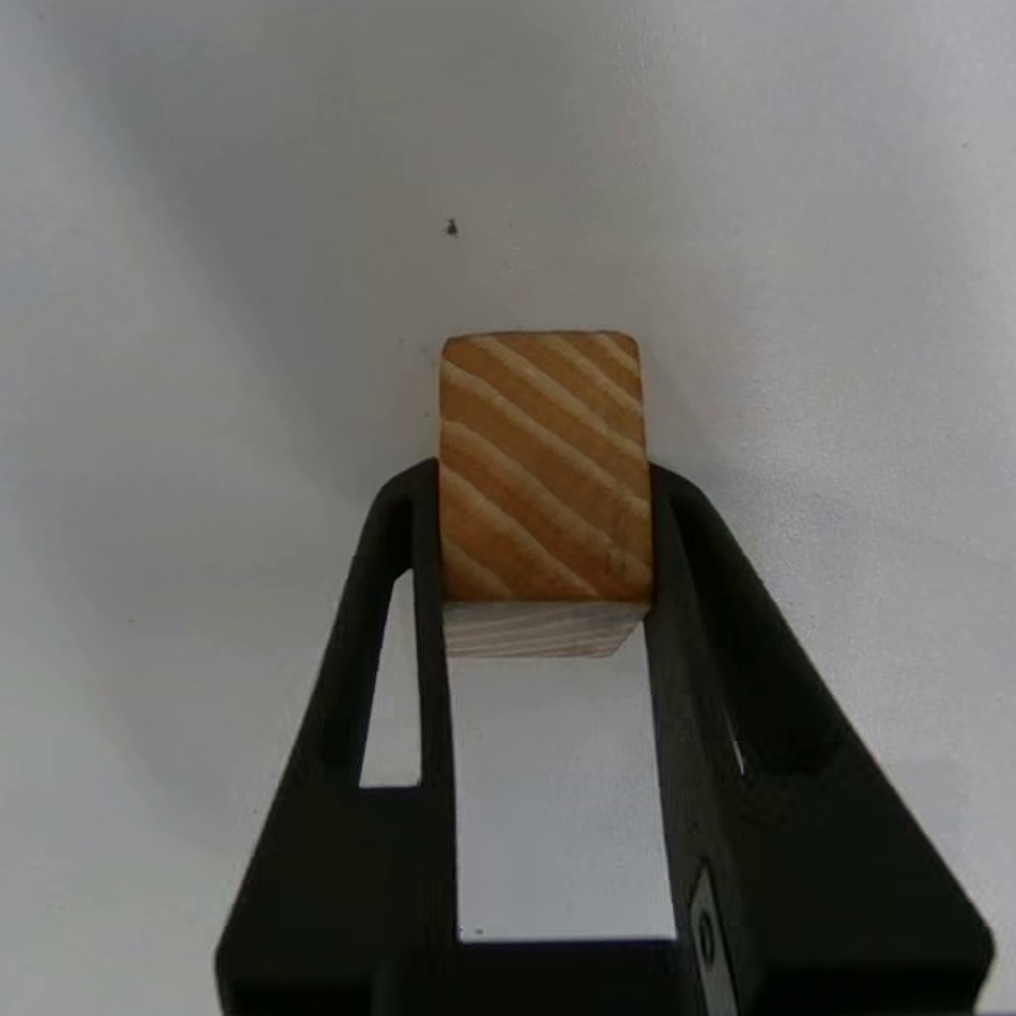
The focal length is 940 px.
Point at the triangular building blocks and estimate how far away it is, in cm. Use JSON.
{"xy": [542, 436], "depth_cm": 10.5}
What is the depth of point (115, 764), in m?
0.15
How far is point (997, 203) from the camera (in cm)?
11.6
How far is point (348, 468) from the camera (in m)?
0.13
